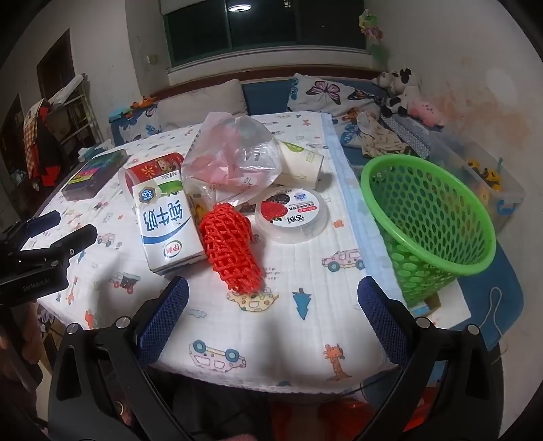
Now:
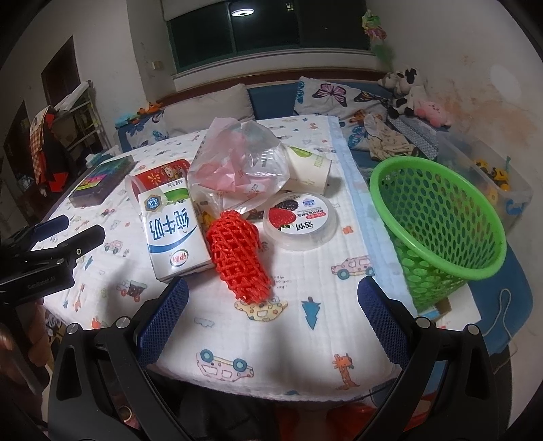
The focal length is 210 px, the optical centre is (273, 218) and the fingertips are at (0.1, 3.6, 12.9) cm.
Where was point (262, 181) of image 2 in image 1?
[255, 174]
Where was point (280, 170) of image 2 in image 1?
[273, 164]
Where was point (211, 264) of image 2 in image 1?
[204, 255]
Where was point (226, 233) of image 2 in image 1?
[219, 225]
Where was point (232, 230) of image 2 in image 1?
[225, 222]
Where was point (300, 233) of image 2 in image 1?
[291, 226]
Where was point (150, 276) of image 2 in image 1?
[143, 268]
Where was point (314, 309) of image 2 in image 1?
[305, 301]
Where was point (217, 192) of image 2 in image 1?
[210, 185]
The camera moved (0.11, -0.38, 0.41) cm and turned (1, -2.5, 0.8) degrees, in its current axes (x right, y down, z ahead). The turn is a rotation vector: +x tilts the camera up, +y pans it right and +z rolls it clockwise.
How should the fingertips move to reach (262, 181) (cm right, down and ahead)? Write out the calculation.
In image 1: (255, 174)
Lens distortion: small
With the camera's turn undone = (255, 174) rotated by (-1, 2.5, -0.8) degrees = (264, 178)
Shift in y = 178 - 181 = -3 px, too small to triangulate
Depth ≈ 24.6 cm
Right of the camera = (x - centre x) * depth / focal length = (262 - 273) * 24.6 / 210 = -1.3 cm
Down from the camera = (y - centre y) * depth / focal length = (181 - 218) * 24.6 / 210 = -4.3 cm
Offset = (right, down, depth) - fingertips = (-1.3, -4.3, 24.6) - (0.1, 3.6, 12.9) = (-1.4, -7.9, 11.7) cm
Would the fingertips close on that exact spot? no
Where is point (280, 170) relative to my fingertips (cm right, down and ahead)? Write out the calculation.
In image 1: (273, 164)
Lens distortion: small
With the camera's turn undone = (273, 164) rotated by (-1, 2.5, -0.8) degrees = (281, 168)
Shift in y = 168 - 170 = -2 px, too small to triangulate
Depth ≈ 24.9 cm
Right of the camera = (x - centre x) * depth / focal length = (280 - 273) * 24.9 / 210 = 0.8 cm
Down from the camera = (y - centre y) * depth / focal length = (170 - 218) * 24.9 / 210 = -5.7 cm
Offset = (right, down, depth) - fingertips = (0.8, -5.7, 24.9) - (0.1, 3.6, 12.9) = (0.7, -9.3, 12.0) cm
Would the fingertips close on that exact spot? no
